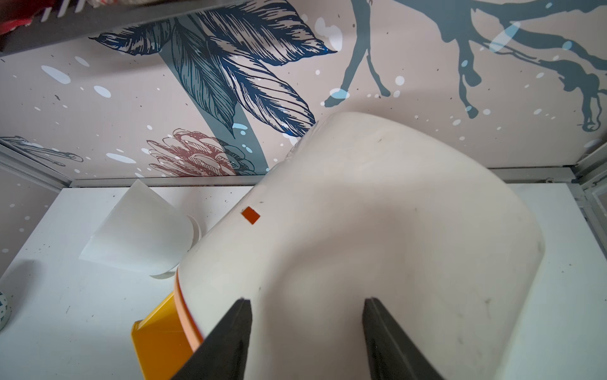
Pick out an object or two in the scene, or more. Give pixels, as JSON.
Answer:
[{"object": "drawer chest", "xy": [378, 214]}]

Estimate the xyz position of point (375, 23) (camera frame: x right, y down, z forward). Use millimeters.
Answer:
(84, -182, 254)

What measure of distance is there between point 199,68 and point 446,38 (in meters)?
0.337

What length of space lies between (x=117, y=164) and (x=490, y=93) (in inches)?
30.76

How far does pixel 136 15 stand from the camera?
4.10 inches

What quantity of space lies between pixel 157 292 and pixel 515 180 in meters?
0.662

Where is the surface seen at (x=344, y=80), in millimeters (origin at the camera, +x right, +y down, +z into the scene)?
(59, -148, 316)

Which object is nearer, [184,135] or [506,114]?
[506,114]

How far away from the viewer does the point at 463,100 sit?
0.321 metres

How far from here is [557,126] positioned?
13.00 inches

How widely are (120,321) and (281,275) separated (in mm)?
434

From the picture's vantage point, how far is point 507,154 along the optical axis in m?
0.378

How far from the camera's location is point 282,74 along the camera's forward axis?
31.6 cm

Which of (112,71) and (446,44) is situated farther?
(112,71)

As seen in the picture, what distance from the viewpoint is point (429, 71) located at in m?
0.293

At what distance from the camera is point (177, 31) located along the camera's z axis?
0.281 meters

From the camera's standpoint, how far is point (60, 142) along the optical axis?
0.489m

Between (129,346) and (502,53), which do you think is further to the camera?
(129,346)
